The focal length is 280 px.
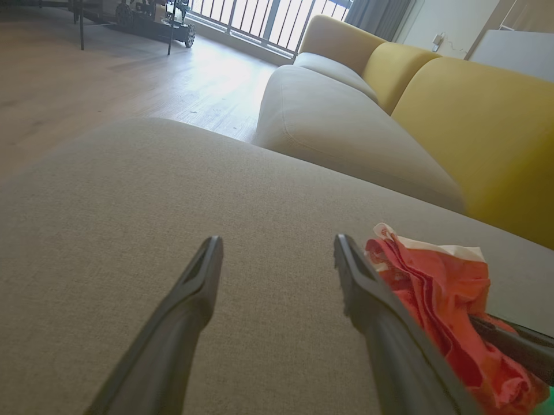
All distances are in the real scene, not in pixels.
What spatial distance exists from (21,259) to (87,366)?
0.098 metres

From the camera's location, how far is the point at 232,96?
1954 millimetres

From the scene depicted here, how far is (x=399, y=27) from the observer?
322.1cm

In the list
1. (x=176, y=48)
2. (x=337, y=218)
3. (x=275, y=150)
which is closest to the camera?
(x=337, y=218)

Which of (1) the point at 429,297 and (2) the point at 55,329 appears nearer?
(2) the point at 55,329

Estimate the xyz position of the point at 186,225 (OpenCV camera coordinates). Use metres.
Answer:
(-0.084, 0.016, 0.261)

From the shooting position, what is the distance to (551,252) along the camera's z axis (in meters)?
0.549

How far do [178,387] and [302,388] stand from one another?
15.0 centimetres

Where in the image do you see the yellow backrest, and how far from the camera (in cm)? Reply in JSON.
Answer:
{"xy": [512, 143], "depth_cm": 75.0}

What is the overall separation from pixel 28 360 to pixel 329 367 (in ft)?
0.612

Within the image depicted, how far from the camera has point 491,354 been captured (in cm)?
21.3

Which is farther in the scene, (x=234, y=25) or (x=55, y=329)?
(x=234, y=25)

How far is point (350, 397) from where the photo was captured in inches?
7.34

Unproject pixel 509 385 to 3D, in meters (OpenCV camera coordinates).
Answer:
(0.173, 0.132, 0.194)

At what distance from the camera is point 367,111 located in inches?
45.48

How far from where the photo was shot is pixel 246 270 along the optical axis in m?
0.239

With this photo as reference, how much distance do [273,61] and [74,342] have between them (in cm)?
396.1

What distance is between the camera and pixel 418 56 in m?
1.661

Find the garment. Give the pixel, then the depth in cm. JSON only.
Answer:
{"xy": [438, 287], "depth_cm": 20.9}
